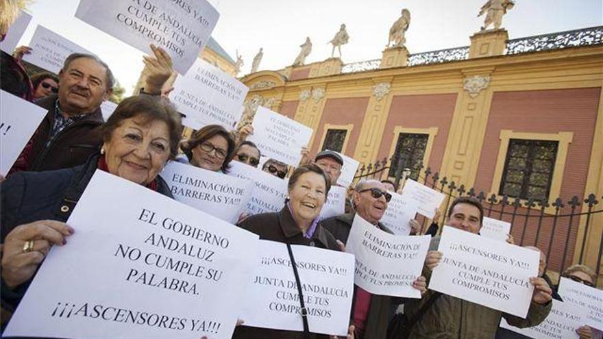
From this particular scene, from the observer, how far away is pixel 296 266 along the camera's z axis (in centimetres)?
192

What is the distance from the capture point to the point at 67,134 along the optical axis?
6.81ft

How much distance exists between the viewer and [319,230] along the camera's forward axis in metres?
2.37

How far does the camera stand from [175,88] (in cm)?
344

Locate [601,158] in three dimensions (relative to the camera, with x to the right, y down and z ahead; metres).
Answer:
(8.58, -0.31, 9.28)

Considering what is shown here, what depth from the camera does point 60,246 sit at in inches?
44.7

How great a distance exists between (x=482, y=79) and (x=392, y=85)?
378 centimetres

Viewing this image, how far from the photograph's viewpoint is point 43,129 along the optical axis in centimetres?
210

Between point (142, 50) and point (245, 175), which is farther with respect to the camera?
point (245, 175)

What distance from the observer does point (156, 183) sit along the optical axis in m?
1.92

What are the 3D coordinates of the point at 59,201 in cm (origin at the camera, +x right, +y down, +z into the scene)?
(-105, 14, 141)

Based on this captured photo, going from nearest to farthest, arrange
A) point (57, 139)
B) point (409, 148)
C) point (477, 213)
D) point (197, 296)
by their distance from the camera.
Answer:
point (197, 296) < point (57, 139) < point (477, 213) < point (409, 148)

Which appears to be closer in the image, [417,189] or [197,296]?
[197,296]

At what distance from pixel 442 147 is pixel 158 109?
12.5 m

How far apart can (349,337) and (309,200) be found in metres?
0.90

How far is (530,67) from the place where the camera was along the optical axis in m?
11.4

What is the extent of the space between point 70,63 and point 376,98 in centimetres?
1422

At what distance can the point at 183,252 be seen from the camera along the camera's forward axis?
1.45 metres

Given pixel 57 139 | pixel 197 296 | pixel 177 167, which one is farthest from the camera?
pixel 177 167

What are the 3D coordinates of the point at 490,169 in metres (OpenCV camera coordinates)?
(6.50, 0.00, 11.12)

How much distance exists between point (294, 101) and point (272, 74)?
3.00 metres

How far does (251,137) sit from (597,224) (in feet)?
30.8
